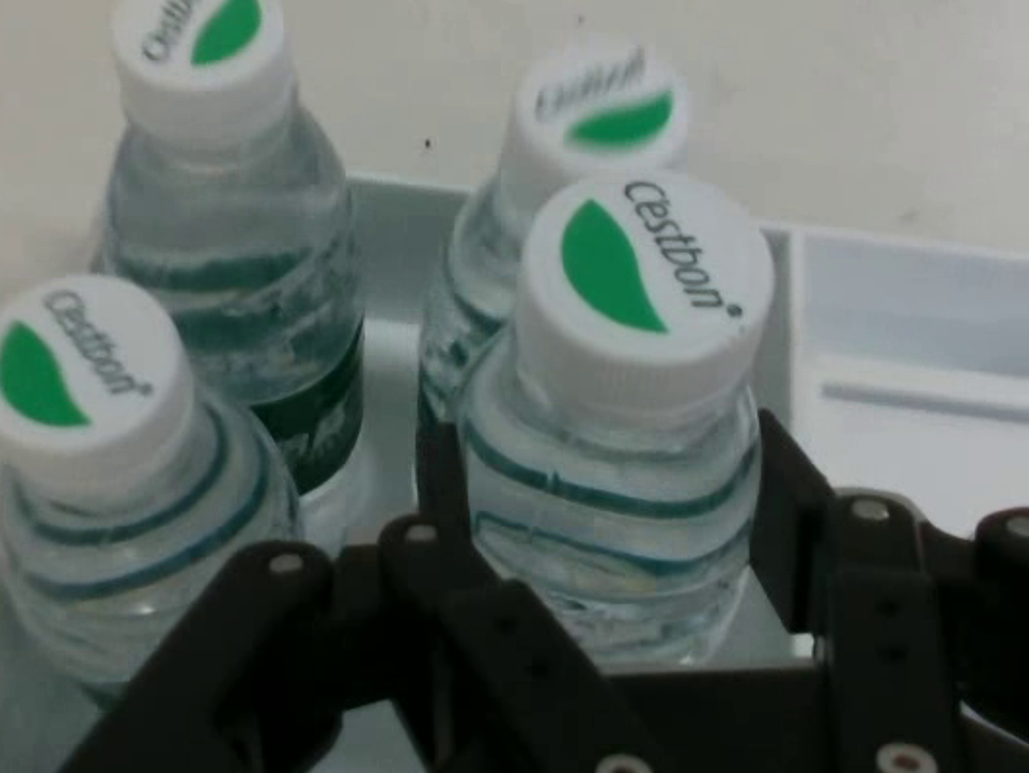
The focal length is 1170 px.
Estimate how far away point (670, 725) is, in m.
0.112
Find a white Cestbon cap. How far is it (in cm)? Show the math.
Location: (647, 272)
Edges: (620, 420), (667, 171)
Apparent size = sqrt((667 - 620)^2 + (420 - 171)^2) = 253 px
Real size ≈ 3.7 cm
Distance from the camera = focal length * real size / apparent size = 1170 * 3.7 / 253 = 17.1 cm
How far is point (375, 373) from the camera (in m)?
0.389
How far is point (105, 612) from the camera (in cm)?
21.1
